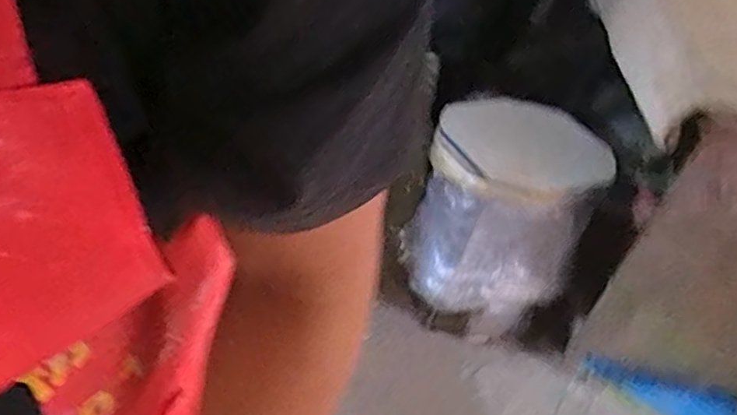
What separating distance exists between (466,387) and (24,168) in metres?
1.53

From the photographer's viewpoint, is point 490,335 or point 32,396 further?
point 490,335

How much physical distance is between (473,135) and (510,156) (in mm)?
102

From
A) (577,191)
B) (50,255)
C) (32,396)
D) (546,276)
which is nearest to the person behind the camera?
(50,255)

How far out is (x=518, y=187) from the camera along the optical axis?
54.85 inches

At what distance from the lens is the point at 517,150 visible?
4.597ft

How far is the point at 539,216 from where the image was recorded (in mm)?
1433

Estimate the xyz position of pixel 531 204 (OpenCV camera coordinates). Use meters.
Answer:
(0.372, -0.007, 1.412)

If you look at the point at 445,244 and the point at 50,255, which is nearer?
the point at 50,255

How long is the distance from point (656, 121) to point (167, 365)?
3.930ft

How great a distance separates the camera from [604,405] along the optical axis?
1.60m

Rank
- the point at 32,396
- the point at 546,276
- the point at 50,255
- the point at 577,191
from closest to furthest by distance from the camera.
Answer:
the point at 50,255 < the point at 32,396 < the point at 577,191 < the point at 546,276

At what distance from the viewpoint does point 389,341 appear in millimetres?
1601

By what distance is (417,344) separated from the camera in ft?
5.31

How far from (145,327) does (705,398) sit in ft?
5.70

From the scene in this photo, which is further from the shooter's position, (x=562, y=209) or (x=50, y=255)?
(x=562, y=209)

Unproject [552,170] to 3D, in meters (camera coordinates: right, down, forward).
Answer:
(0.404, -0.082, 1.358)

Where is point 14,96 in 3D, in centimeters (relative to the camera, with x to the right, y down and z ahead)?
(-9.1, -2.9, 15.8)

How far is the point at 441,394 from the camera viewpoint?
5.105 feet

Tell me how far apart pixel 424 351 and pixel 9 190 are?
1509 millimetres

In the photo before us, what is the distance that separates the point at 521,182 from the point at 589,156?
16.0cm

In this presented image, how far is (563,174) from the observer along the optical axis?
4.422 ft

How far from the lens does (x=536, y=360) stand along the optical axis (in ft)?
5.47
